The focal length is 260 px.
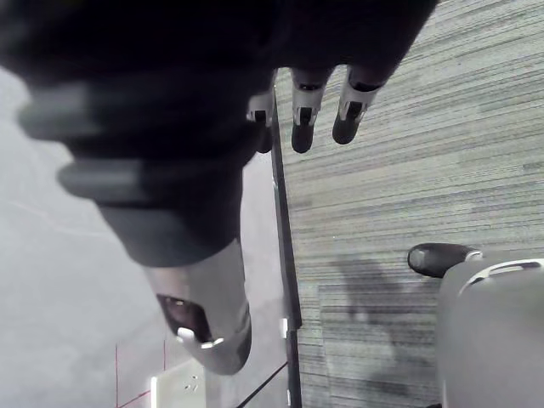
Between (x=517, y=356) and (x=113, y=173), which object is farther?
(x=517, y=356)

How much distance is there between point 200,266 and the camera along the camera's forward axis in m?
0.06

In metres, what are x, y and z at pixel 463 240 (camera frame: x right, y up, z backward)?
(0.407, -0.055, -0.522)

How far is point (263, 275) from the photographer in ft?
1.72

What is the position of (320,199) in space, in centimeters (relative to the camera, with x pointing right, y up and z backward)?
(14.8, 3.7, -67.6)

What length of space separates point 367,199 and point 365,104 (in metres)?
0.54

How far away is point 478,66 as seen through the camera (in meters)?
0.56

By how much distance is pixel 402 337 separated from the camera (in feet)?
1.79

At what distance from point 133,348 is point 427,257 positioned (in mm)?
540

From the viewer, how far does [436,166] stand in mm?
562

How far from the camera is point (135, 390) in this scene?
256mm

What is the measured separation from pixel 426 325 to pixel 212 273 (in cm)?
62.1

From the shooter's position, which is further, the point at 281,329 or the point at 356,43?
the point at 281,329

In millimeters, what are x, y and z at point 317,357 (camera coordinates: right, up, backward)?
(127, -346, -614)

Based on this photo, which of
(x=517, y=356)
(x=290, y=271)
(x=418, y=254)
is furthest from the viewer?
(x=290, y=271)

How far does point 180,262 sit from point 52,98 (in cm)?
4.0

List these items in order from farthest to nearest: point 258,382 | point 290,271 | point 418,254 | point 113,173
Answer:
point 290,271, point 418,254, point 258,382, point 113,173

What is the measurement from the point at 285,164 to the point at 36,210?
60.1 centimetres

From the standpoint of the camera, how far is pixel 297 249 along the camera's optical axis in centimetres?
68.1

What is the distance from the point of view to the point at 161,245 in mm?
58

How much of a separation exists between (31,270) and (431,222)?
64.8cm

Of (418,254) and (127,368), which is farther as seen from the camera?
(418,254)

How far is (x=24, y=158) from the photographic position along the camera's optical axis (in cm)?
21.1
